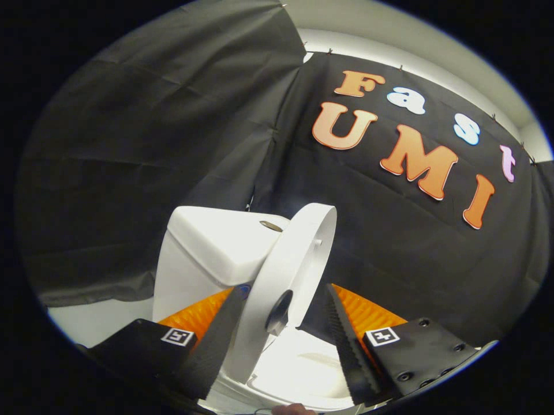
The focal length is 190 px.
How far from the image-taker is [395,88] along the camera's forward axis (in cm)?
86.1

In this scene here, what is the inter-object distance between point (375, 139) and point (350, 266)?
91.4cm

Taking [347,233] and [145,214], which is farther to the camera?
[347,233]

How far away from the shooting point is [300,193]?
3.973ft

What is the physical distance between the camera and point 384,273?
88.9 centimetres

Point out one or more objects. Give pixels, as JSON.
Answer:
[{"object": "raised toilet lid", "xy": [292, 282]}, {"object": "cistern", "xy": [212, 253]}]

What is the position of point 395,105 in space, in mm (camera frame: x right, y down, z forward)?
(790, -809, 879)

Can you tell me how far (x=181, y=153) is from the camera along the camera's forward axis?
0.765 meters

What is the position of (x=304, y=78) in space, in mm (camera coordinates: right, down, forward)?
(219, -1280, 1195)

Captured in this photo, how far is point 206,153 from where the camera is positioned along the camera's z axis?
2.968 ft

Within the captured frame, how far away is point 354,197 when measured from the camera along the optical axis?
1025 millimetres

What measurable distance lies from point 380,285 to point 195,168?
51.04 inches

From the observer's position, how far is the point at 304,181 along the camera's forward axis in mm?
1204

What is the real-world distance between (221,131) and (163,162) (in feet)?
1.281

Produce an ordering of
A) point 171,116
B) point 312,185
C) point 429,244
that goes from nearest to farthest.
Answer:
point 171,116, point 429,244, point 312,185

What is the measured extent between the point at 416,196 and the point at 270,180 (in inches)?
38.67

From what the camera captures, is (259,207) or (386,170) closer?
(386,170)

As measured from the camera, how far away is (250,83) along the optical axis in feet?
2.842
